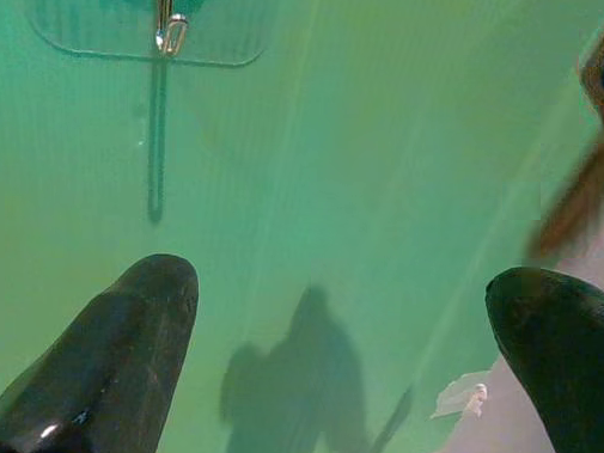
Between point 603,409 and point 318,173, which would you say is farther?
point 318,173

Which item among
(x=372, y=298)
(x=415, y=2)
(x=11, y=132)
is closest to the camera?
(x=11, y=132)

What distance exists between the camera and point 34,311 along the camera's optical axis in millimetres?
150

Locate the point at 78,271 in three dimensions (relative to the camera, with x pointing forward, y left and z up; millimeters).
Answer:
(149, 68, -14)

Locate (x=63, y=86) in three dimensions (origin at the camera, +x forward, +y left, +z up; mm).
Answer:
(119, 57, 34)

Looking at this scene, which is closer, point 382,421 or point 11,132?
point 11,132

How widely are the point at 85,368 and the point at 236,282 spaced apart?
0.397 feet

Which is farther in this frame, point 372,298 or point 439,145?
point 372,298

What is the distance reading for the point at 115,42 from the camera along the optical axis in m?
0.118

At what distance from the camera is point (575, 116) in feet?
0.719

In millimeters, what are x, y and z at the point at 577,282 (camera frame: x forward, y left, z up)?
(82, -47, -10)

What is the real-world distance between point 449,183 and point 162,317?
158mm

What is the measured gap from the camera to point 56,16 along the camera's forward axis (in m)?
0.110

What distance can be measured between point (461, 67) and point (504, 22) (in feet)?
0.069

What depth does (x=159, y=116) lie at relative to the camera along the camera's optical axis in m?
0.133

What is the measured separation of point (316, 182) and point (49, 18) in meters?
0.093

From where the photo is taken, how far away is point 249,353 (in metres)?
0.212

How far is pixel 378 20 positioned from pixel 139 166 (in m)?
0.083

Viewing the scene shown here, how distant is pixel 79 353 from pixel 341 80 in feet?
0.380

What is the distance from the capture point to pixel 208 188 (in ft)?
0.503

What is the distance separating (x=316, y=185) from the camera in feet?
0.570

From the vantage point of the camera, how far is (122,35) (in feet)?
0.386

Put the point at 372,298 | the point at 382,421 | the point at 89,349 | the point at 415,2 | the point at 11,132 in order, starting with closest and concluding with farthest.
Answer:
the point at 89,349 → the point at 11,132 → the point at 415,2 → the point at 372,298 → the point at 382,421
